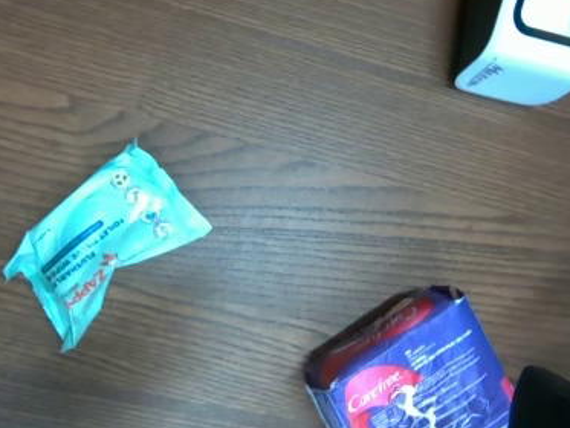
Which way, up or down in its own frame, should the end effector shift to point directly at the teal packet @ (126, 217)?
down
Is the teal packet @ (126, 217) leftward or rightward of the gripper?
left
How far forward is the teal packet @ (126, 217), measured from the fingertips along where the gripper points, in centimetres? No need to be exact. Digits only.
22
